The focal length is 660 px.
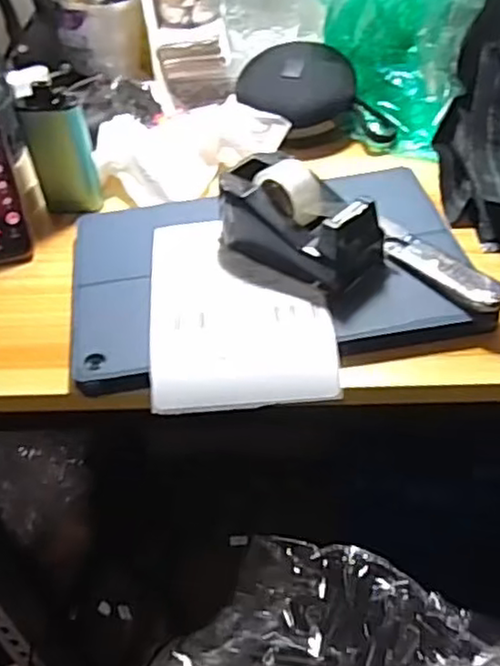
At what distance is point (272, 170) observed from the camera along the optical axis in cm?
39.7

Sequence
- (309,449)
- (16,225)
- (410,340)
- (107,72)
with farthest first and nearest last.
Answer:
(309,449)
(107,72)
(16,225)
(410,340)

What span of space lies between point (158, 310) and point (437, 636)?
0.724 feet

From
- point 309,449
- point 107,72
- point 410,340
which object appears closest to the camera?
point 410,340

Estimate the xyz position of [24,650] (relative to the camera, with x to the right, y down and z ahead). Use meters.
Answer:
(-0.270, 0.379, 0.771)

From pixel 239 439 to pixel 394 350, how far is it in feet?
2.802

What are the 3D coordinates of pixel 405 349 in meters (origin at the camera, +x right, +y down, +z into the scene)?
(0.086, 0.010, 0.375)

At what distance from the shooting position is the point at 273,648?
1.056ft

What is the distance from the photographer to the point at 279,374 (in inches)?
14.20

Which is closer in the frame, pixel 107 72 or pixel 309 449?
pixel 107 72

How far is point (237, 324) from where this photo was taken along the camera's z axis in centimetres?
37.8

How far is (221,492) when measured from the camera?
118.2cm

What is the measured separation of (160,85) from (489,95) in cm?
25.1

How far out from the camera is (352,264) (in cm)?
38.3

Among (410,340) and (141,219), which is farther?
(141,219)

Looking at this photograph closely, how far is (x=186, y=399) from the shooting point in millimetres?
355

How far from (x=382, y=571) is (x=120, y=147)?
1.144ft

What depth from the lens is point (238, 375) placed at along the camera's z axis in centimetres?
36.0

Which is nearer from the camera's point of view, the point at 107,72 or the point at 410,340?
the point at 410,340

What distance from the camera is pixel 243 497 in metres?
1.192

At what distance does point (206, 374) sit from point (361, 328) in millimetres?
89

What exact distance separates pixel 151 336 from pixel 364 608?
17.7 centimetres

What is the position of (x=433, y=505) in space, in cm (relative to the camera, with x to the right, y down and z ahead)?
(20.6, 19.6, 76.1)
